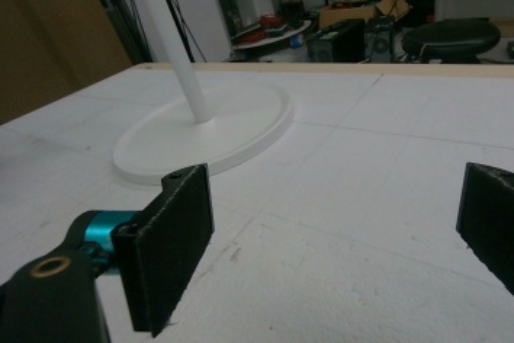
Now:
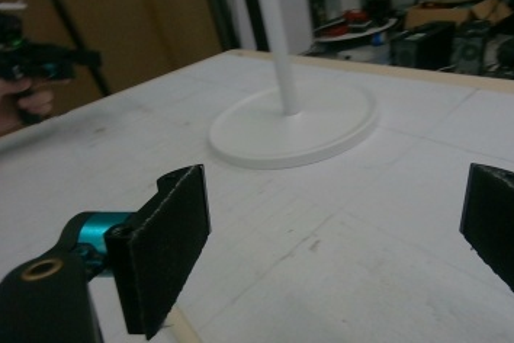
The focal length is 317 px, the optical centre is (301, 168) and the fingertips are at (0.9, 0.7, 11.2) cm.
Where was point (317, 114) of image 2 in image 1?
[230, 118]
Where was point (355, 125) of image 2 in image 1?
[268, 124]
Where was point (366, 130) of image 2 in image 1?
[281, 126]
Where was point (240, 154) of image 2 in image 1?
[149, 172]
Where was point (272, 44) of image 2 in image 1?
[168, 49]
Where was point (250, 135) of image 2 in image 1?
[159, 150]
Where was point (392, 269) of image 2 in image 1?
[316, 262]
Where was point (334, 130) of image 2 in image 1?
[248, 131]
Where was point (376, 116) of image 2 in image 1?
[290, 112]
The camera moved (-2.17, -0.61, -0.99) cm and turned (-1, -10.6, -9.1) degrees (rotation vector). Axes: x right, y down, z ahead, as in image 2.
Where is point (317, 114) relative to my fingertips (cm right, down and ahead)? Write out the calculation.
Match in image 1: (230, 118)
Lens distortion: small
With the camera's turn undone = (230, 118) rotated by (1, 10.6, 9.1) degrees = (298, 108)
Disparity in x = 298 − 317 = -19 px
Pixels from centre = 298 − 301 = -3 px
Depth = (focal length × move right − pixels from centre × move ahead) ÷ disparity = (317 × (-2.17) − (-3) × (-0.99)) ÷ (-19) = (-687.89 − 2.97) ÷ (-19) = -690.86 ÷ (-19) = 36.4 cm
Right of the camera = (x − centre x) × depth ÷ focal length = (317 − 301) × 36.4 ÷ 317 = 1.8 cm
Down from the camera = (y − centre y) × depth ÷ focal length = (114 − 168) × 36.4 ÷ 317 = -6.2 cm
Offset = (right, down, depth) − fingertips = (1.8, -6.2, 36.4) − (0.9, 0.7, 11.2) = (0.9, -6.9, 25.2) cm
If I closed now, would that point be between the fingertips? no
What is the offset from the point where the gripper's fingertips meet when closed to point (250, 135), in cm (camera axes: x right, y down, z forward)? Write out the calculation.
Match in image 1: (159, 150)
Lens distortion: small
With the camera's turn undone = (159, 150) rotated by (1, 10.6, 9.1) degrees = (229, 129)
Disparity in x = 229 − 250 = -21 px
Pixels from centre = 229 − 301 = -72 px
Depth = (focal length × move right − pixels from centre × move ahead) ÷ disparity = (317 × (-2.17) − (-72) × (-0.99)) ÷ (-21) = (-687.89 − 71.28) ÷ (-21) = -759.17 ÷ (-21) = 36.2 cm
Right of the camera = (x − centre x) × depth ÷ focal length = (250 − 301) × 36.2 ÷ 317 = -5.8 cm
Down from the camera = (y − centre y) × depth ÷ focal length = (135 − 168) × 36.2 ÷ 317 = -3.8 cm
Offset = (right, down, depth) − fingertips = (-5.8, -3.8, 36.2) − (0.9, 0.7, 11.2) = (-6.7, -4.5, 25.0) cm
If I closed now, would that point be between the fingertips? no
